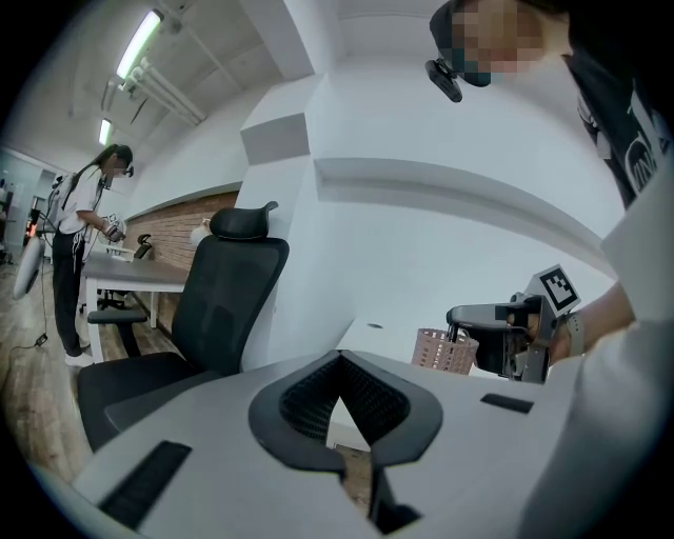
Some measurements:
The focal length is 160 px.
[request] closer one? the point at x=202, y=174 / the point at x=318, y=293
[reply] It's the point at x=318, y=293.
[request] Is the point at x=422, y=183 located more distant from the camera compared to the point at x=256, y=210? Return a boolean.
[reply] true
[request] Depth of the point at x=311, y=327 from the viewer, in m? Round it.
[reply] Maybe 0.78 m.
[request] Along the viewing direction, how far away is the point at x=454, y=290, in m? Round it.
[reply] Roughly 0.64 m from the viewpoint.
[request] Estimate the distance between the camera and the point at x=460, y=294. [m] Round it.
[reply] Its depth is about 0.63 m.
